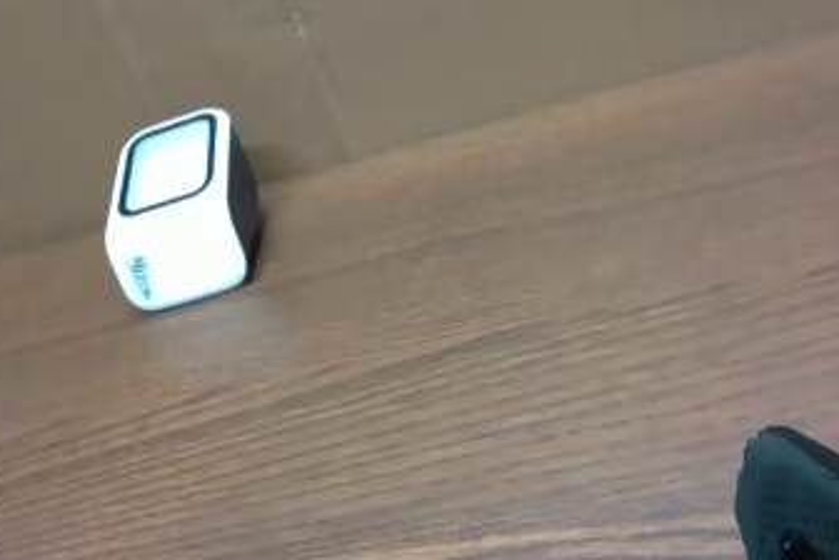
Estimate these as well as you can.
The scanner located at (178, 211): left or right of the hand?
Left.

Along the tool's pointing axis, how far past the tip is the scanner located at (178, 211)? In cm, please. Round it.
Approx. 39 cm.

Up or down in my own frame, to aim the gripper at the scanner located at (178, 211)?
Down.

